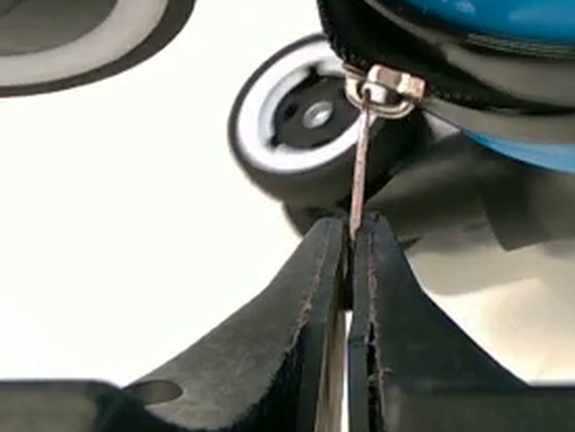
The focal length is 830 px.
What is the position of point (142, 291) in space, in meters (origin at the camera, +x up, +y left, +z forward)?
(-0.025, 0.049, 0.292)

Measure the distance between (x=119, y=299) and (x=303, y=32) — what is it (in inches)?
4.51

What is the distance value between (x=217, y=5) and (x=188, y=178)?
0.247 feet

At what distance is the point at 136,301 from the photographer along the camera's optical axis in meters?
0.292

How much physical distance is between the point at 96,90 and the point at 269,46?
3.16 inches

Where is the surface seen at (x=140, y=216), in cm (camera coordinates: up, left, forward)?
(0.1, 5.2, 30.6)

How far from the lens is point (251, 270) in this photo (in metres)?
0.274

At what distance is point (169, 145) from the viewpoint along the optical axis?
1.024 ft

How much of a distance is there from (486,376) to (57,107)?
299 millimetres

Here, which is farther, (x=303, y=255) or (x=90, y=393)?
(x=303, y=255)

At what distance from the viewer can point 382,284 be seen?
111 mm

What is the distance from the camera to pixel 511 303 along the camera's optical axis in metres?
0.228

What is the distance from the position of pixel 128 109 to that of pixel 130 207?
4.4cm

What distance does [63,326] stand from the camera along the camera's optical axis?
0.303 m

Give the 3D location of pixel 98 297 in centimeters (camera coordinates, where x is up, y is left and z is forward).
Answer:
(-2.8, 6.5, 30.1)

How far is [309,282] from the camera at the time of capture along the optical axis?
0.113 metres

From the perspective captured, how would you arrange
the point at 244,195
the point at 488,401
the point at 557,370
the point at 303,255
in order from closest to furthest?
the point at 488,401 < the point at 303,255 < the point at 557,370 < the point at 244,195

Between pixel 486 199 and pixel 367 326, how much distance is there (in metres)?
0.135

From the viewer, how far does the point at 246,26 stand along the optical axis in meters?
0.316

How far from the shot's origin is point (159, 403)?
2.94 inches

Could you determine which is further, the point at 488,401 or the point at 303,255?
the point at 303,255

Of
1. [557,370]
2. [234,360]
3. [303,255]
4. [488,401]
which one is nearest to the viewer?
[488,401]

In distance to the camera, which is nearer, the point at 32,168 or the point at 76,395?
the point at 76,395
